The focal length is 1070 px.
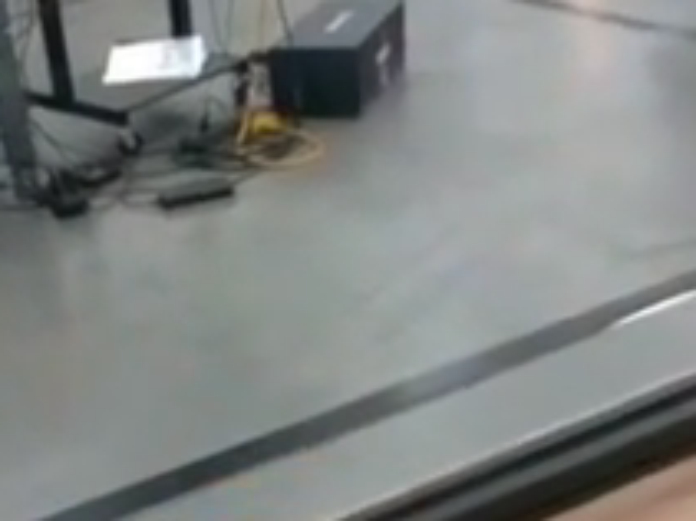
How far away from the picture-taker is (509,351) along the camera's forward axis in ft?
6.791

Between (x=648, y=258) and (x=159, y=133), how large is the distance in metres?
1.431

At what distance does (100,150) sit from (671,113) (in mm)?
1502

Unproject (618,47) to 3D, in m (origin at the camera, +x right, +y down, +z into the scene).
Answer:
(0.772, -0.622, 3.565)

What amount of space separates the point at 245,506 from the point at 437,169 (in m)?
1.348

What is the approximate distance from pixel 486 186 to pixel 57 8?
1.303 m

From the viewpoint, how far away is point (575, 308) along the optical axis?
2.194 metres

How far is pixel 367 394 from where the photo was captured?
1960 mm

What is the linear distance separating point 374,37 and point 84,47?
39.23 inches

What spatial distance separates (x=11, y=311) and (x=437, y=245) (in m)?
0.950

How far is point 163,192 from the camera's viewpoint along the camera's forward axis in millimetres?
2770

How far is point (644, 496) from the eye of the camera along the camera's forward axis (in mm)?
384

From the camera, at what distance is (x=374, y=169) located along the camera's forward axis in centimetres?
285.6

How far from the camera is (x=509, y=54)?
141.01 inches

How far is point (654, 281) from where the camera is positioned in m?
2.272

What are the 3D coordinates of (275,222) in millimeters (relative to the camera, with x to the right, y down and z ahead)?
(-185, -89, 2630)

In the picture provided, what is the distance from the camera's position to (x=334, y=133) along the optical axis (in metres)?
3.110

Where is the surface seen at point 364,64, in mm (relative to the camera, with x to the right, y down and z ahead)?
(23, -541, 3162)
